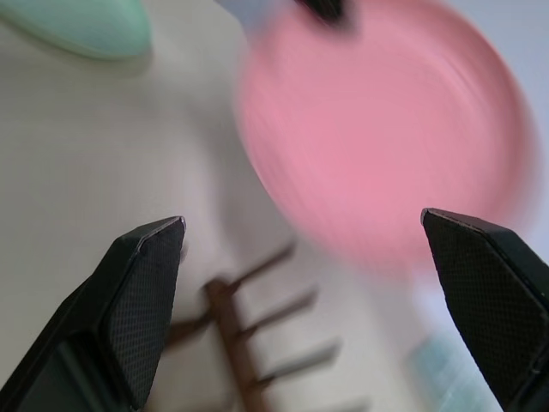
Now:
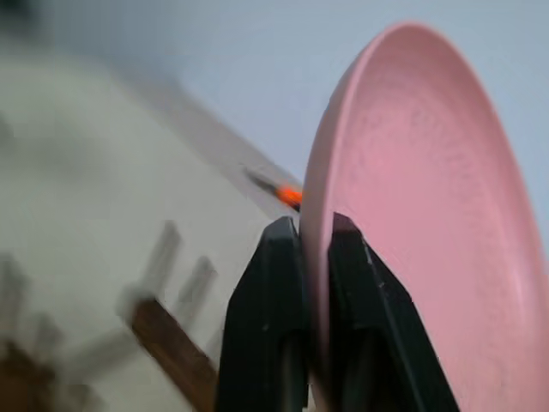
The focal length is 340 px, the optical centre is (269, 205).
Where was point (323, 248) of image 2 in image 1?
moved
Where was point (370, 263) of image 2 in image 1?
on the gripper
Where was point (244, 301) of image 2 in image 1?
on the gripper
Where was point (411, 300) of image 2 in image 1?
on the gripper
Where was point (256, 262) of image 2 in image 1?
on the gripper
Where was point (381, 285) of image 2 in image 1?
on the gripper
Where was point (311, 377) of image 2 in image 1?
on the gripper
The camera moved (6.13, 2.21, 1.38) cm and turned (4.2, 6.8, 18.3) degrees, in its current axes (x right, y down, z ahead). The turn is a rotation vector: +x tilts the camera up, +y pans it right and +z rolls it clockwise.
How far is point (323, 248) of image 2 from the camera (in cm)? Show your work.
Same point in image 1: it moved, so can't triangulate
Estimated depth ~ 7.2 cm
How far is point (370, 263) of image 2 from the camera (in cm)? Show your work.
Same point in image 1: it moves with the camera, so can't triangulate
Estimated depth ~ 6.8 cm
